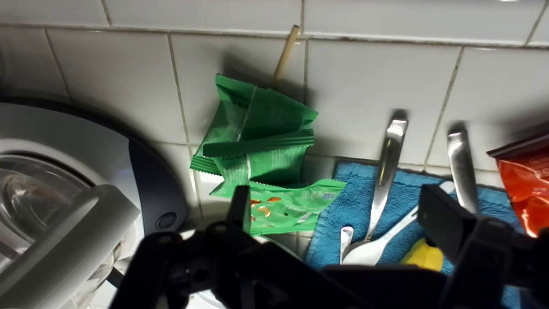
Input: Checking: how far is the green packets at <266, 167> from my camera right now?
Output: Around 0.243 m.
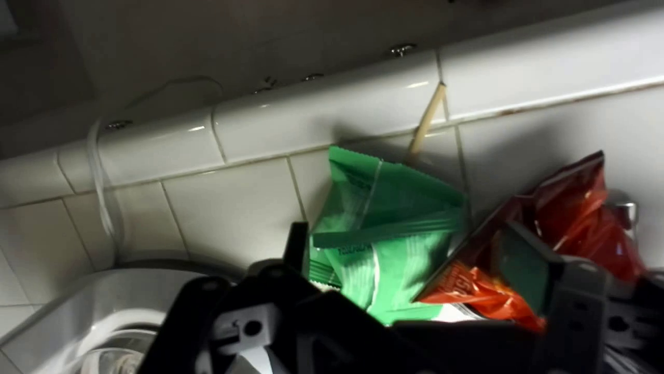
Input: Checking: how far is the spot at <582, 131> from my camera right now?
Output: Around 0.203 m.
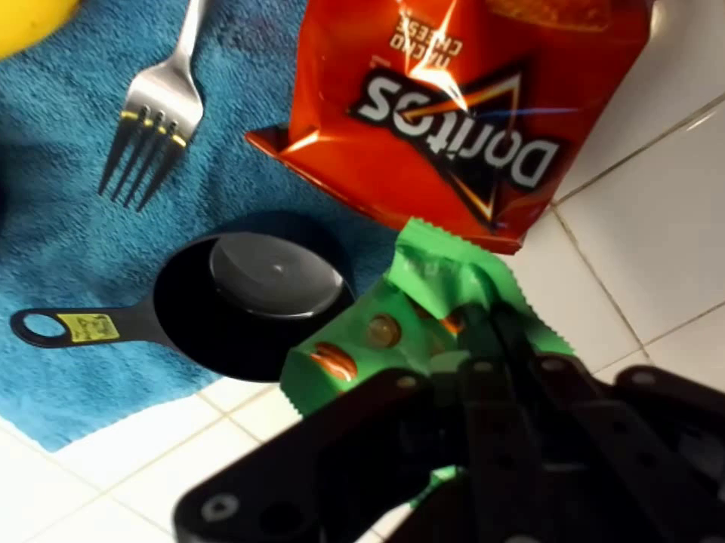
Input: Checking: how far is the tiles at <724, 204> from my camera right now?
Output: Around 0.262 m.
